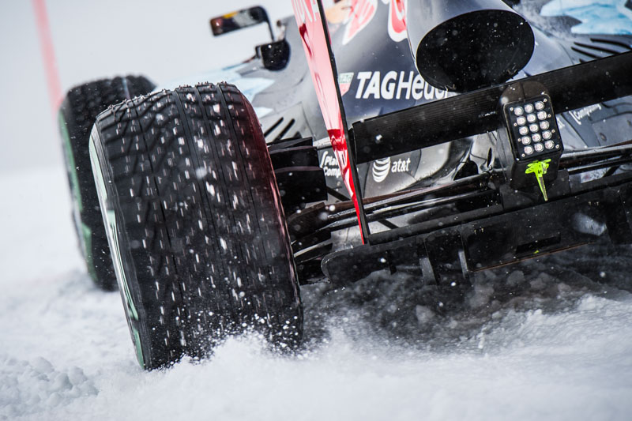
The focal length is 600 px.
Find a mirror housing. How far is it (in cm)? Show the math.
Pixel: (240, 20)
Opposite edges: (211, 25), (267, 16)
Size in pixels = sqrt((267 - 211)**2 + (25 - 16)**2) = 57 px
True size ~ 21.6 cm
Depth = focal length * true size / size in pixels = 600 * 21.6 / 57 = 227.4 cm
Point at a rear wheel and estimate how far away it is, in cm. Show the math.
Pixel: (194, 222)
Opposite edges: (161, 92), (220, 338)
Size in pixels = sqrt((220 - 161)**2 + (338 - 92)**2) = 253 px
True size ~ 55.7 cm
Depth = focal length * true size / size in pixels = 600 * 55.7 / 253 = 132.1 cm
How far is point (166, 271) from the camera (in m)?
1.302
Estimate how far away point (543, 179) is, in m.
1.402
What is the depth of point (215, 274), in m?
1.310
